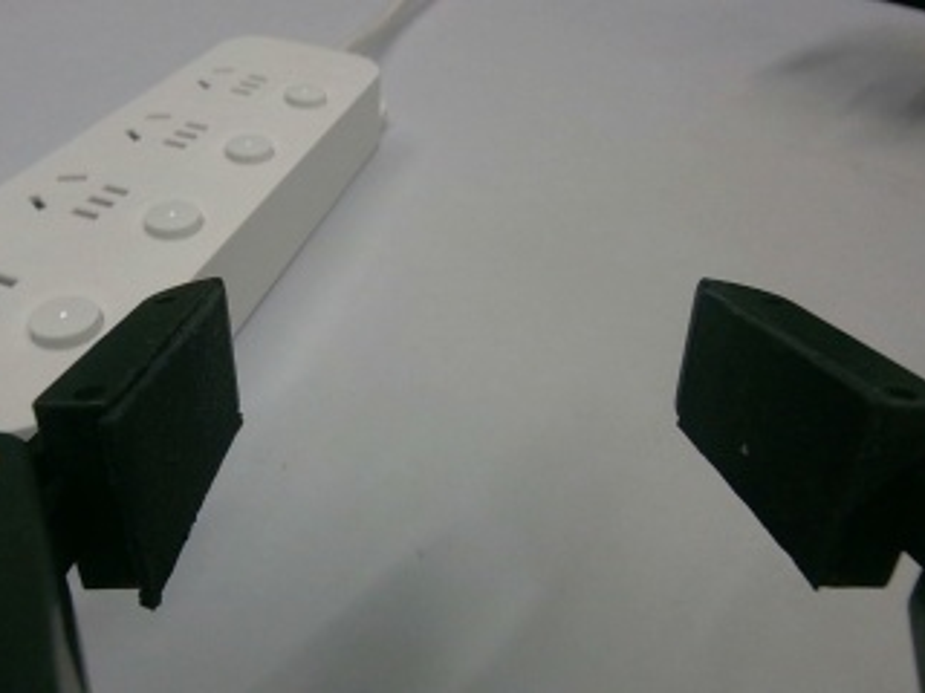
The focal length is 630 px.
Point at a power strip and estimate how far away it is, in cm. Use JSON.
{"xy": [189, 192], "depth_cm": 17.5}
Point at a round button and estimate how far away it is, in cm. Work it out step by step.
Location: (67, 321)
Opposite edges: (30, 323), (102, 323)
Apparent size = 102 - 30 = 72 px
Physical size: about 1.4 cm
Depth = focal length * physical size / apparent size = 630 * 1.4 / 72 = 12.2 cm
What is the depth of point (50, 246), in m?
0.153
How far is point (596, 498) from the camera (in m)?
0.152
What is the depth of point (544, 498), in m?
0.151
